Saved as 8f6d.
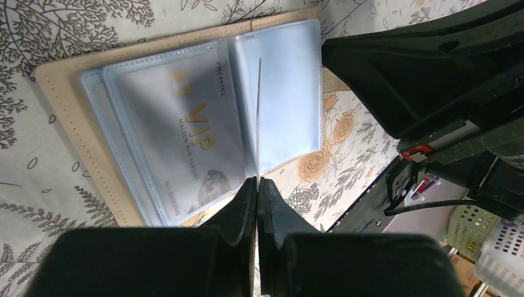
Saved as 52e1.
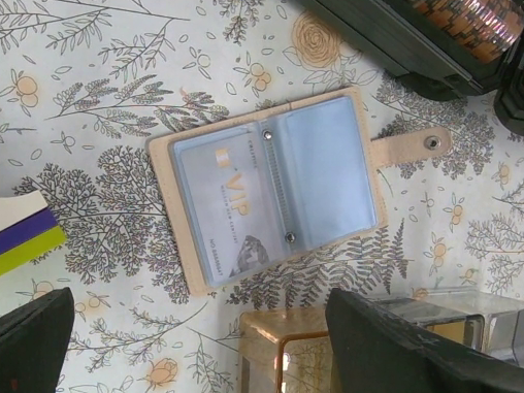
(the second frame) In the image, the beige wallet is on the right.
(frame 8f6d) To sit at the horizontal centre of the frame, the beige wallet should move right.
